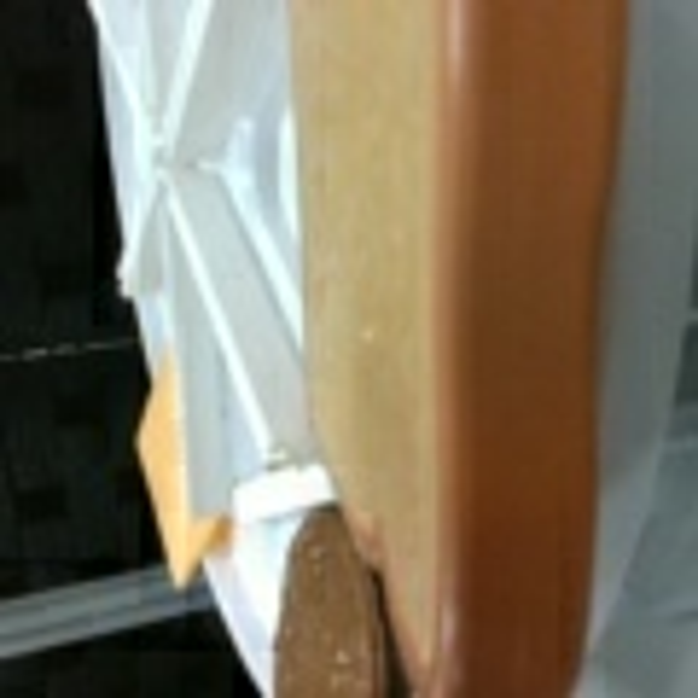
quick q: the spot at (72,194) farther from cam than the toast at (439,334)? (yes/no)
Answer: Yes.
Along the viewing direction, how far away is the spot at (578,334)? Measure in cm. A rough figure will do. Tell me briefly.
Answer: Roughly 7 centimetres from the viewpoint.
Is it the case that the spot at (253,363) lies farther from the camera than the spot at (468,677)? (yes/no)
Answer: Yes.
Which object lies further away from the lens, the spot at (363,648) or the spot at (538,49)? Tell me briefly.
Answer: The spot at (363,648), I'd say.
Depth estimate for the spot at (223,520), please. Measure in cm. A rough figure will do. Tell me briefly.
Answer: Maybe 27 centimetres.
Measure how far the toast at (439,334) and the spot at (72,194) are from each other. Measure in cm. A rough figure will do. Tell me briefly.
Answer: Approximately 62 centimetres.
